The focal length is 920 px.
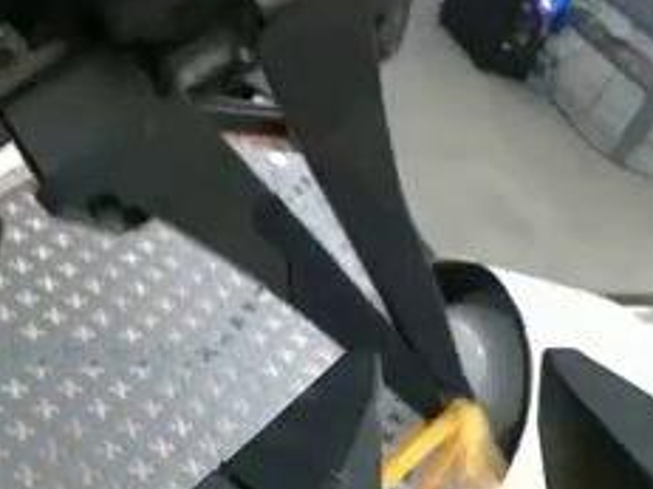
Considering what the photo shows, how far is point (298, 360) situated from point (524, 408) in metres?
0.082

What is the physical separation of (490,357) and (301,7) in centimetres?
23.1

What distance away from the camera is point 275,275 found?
0.155 m

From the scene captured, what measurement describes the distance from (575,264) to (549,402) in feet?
8.831

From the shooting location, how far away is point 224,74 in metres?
0.157

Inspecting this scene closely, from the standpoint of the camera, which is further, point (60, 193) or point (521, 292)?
point (521, 292)

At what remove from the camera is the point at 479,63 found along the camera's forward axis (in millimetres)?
3718

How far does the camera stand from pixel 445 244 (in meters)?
2.495

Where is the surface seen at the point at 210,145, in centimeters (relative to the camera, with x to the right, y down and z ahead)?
(-1.8, -1.6, 14.9)

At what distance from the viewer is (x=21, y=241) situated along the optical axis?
32.7 cm

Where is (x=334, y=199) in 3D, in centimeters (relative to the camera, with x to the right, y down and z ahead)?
(0.2, -0.8, 15.5)

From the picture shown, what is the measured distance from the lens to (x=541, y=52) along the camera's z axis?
12.160ft

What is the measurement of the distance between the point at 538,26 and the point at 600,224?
1020mm

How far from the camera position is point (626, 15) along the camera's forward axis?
137.59 inches

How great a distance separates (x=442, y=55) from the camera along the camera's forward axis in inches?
144.54

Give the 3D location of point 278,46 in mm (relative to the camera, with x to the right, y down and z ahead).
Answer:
(-7, -31, 146)

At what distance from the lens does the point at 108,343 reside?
0.994ft

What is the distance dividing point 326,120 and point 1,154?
5.9cm
